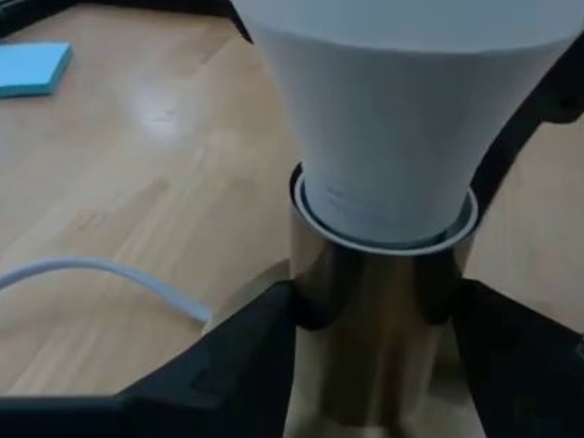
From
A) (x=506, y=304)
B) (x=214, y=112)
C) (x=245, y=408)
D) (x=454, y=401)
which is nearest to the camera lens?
(x=245, y=408)

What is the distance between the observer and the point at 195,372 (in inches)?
2.58

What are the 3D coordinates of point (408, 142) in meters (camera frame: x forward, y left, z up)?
(0.070, -0.018, 0.012)

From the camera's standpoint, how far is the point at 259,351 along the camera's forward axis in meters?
0.073

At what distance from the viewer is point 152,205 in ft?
0.707

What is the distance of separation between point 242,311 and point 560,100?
0.349ft

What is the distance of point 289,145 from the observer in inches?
10.09

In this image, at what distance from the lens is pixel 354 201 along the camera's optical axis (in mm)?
82

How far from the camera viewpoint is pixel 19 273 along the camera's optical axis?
182mm

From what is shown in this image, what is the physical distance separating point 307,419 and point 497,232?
0.125 metres

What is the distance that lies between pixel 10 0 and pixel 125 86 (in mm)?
176

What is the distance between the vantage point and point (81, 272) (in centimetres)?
18.4

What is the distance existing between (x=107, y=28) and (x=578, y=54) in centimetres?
37.4

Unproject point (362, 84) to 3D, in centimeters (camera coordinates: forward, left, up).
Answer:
(6.3, -1.0, 1.8)

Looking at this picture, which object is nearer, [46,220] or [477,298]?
[477,298]

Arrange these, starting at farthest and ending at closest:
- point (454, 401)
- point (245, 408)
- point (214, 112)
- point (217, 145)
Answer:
point (214, 112), point (217, 145), point (454, 401), point (245, 408)

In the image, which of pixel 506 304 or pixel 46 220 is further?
pixel 46 220

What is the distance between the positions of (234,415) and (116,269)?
13.5cm

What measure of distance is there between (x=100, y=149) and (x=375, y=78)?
22.0cm

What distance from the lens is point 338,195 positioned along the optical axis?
0.083 metres

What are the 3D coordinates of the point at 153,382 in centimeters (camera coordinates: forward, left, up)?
(6.4, 1.8, -2.2)

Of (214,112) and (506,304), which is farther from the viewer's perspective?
(214,112)

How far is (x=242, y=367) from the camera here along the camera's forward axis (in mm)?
66
